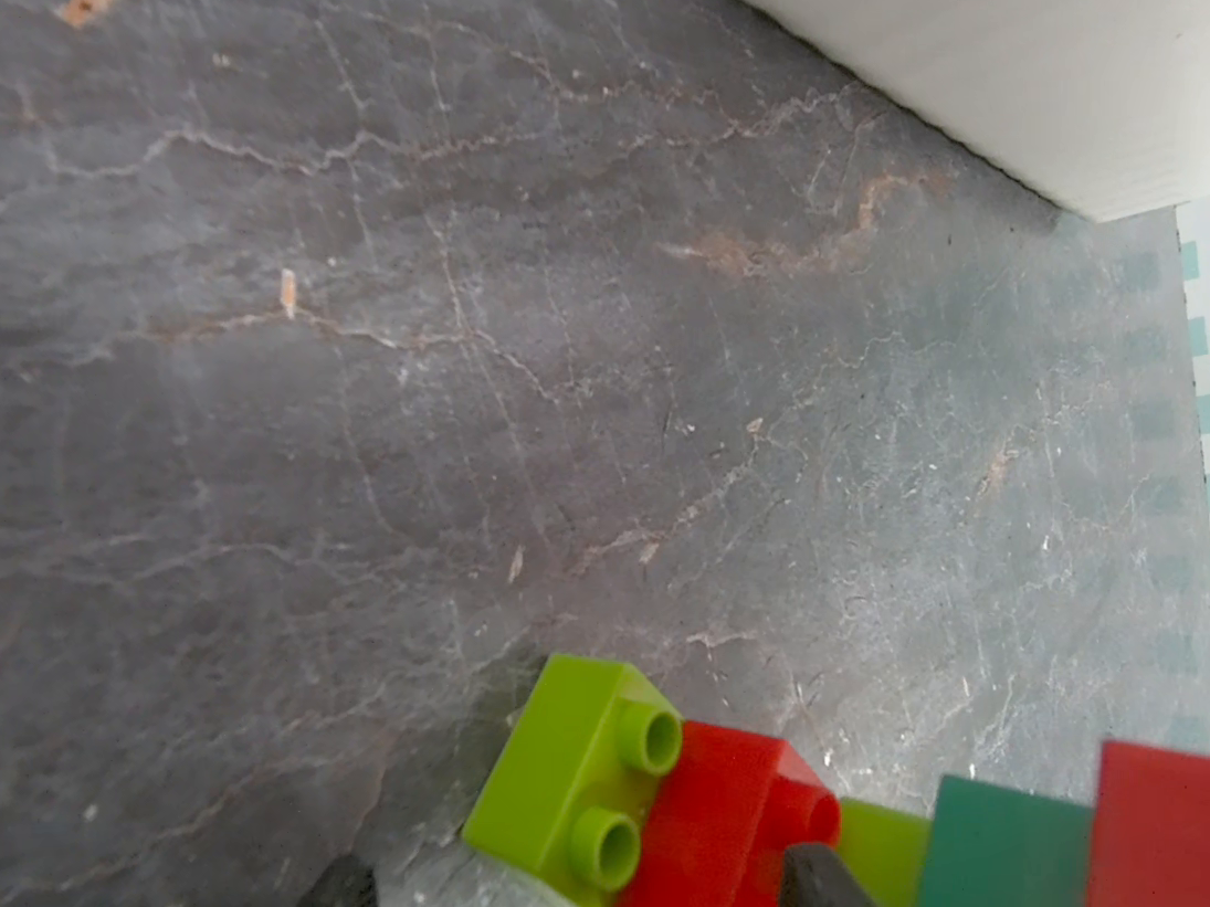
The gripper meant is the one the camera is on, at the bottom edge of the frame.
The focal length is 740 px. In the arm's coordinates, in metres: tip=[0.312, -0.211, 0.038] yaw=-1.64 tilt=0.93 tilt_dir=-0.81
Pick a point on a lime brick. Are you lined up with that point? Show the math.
Lime brick: pixel (589, 756)
Spot straight below the gripper: (507, 872)
Offset right in the picture ≈ 0.011 m
Offset up in the picture ≈ 0.015 m
Picture right, in the arm's axes = (cos(yaw), sin(yaw)) = (cos(-1.64), sin(-1.64)) = (-0.069, -0.998)
Picture up, in the arm's axes = (-sin(yaw), cos(yaw)) = (0.998, -0.069)
Move = offset right × picture right + offset up × picture up = 0.011 × (-0.069, -0.998) + 0.015 × (0.998, -0.069) = (0.014, -0.012) m
Goal = tip + move = (0.312, -0.211) + (0.014, -0.012) = (0.326, -0.223) m
Length of the move = √(0.014² + (-0.012)²) = 0.018 m
Lined up (within 0.02 m)? 0.018 < 0.02, so yes
